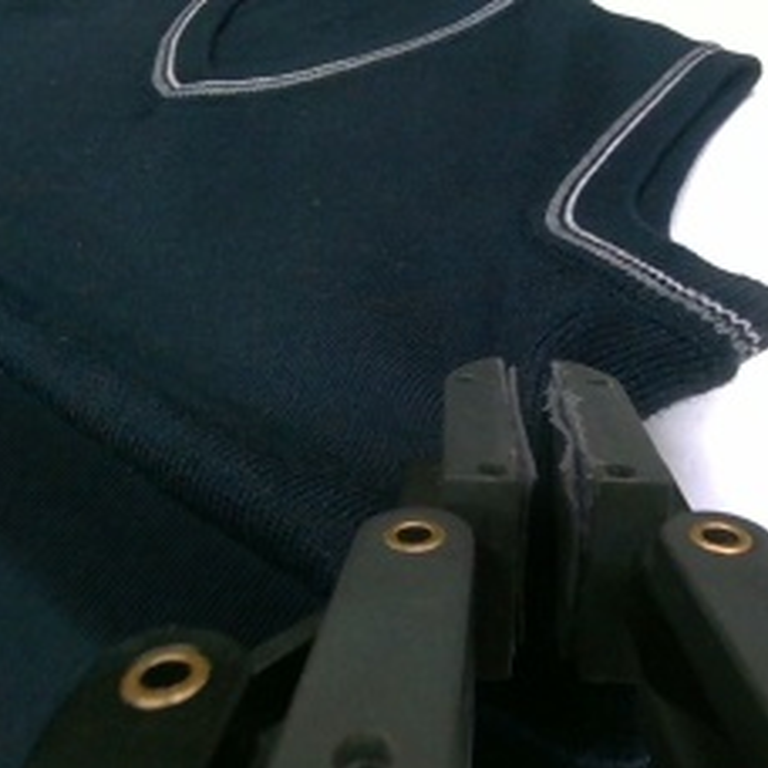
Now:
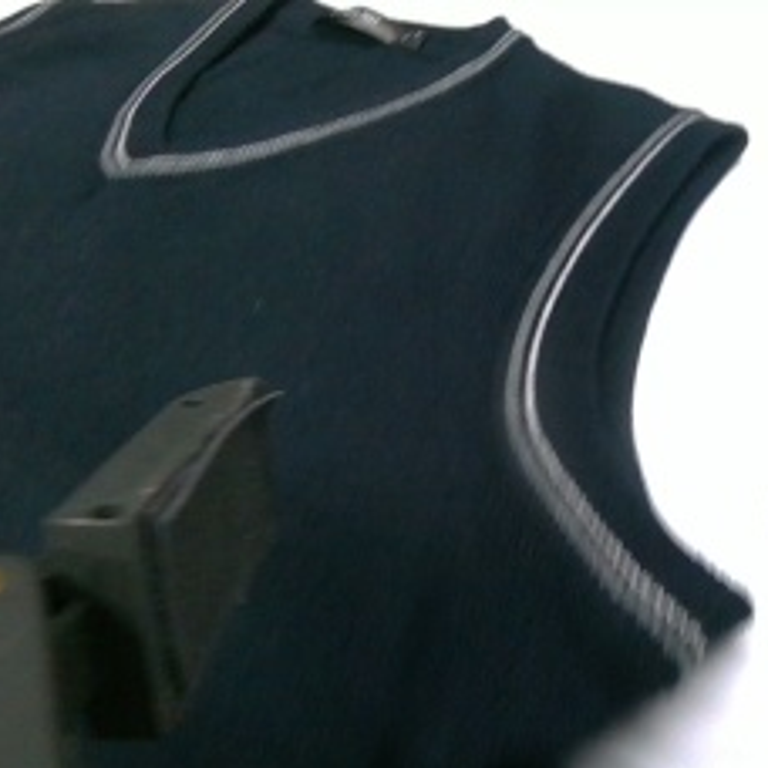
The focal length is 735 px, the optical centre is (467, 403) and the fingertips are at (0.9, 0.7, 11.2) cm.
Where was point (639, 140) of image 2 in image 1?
[660, 70]
